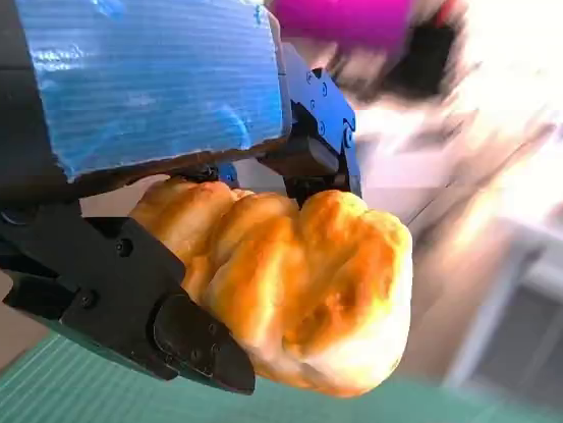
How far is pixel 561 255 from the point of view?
2.651 ft

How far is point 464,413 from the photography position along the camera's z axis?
345 millimetres

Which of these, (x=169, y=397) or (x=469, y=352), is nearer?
(x=169, y=397)

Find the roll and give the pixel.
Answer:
(300, 285)

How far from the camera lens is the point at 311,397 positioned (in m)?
0.331

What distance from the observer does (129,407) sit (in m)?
0.289

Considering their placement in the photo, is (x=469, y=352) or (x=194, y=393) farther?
(x=469, y=352)

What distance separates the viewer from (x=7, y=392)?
0.279m

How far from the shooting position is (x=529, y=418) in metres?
0.352

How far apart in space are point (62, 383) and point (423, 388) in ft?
0.991

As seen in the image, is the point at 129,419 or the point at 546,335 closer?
the point at 129,419

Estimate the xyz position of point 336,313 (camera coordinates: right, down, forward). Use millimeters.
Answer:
(15, 27, 106)

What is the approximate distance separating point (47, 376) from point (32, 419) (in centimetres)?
3.6

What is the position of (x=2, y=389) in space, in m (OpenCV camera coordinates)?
(-0.197, 0.126, 0.281)

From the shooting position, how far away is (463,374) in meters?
0.998

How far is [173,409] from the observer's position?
29.5 cm

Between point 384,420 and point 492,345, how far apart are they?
2.511 ft

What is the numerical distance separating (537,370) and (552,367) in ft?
0.106
